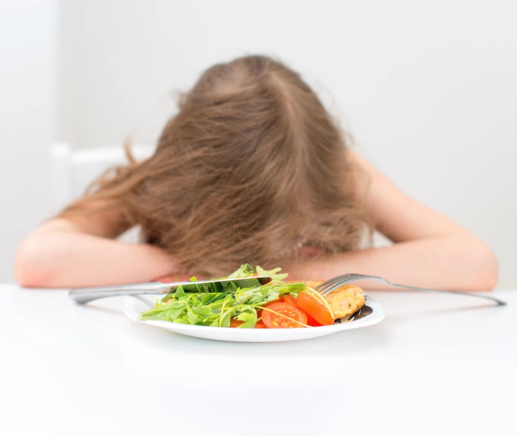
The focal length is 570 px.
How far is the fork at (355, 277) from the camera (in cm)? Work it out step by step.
Endpoints: (314, 288), (503, 300)
Actual size ≈ 24.8 cm
Size in the image = √((503 − 314)² + (300 − 288)²) = 189 px
Depth = focal length × actual size ÷ size in the image = 570 × 24.8 ÷ 189 = 74.8 cm
